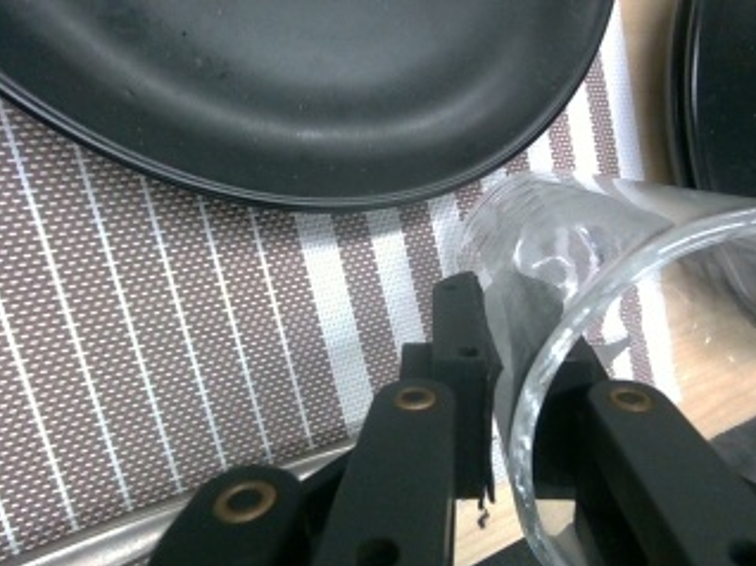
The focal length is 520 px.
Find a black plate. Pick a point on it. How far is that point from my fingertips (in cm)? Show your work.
Where the fingertips would meet: pixel (484, 319), depth ~ 11.4 cm
Black plate: pixel (293, 96), depth ~ 14.6 cm
Ahead = object depth - fingertip depth = 14.6 - 11.4 = 3.2 cm
Right of the fingertips ~ -5.1 cm
Down from the fingertips ~ -6.1 cm
Straight-line distance = sqrt(ahead**2 + right**2 + down**2) = sqrt(3.2**2 + (-5.1)**2 + (-6.1)**2) = 8.6 cm
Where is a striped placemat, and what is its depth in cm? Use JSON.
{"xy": [115, 334], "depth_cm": 13.8}
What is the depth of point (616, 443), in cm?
6.5
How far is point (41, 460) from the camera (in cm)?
13.3
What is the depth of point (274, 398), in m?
0.158
